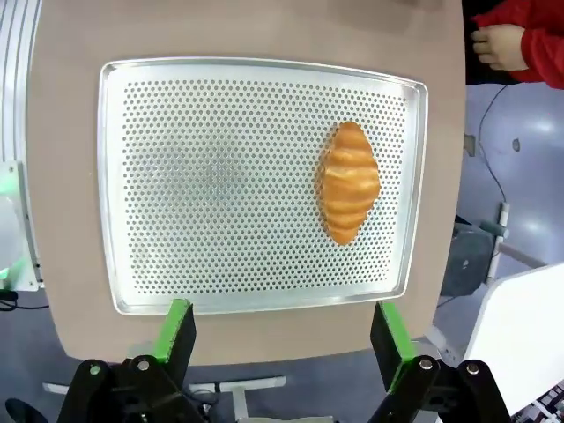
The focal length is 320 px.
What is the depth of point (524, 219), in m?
1.648
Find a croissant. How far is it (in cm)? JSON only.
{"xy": [350, 182], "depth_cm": 34.5}
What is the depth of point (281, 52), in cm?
33.9
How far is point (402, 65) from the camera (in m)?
0.370
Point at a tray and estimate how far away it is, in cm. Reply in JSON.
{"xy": [221, 176], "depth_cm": 36.1}
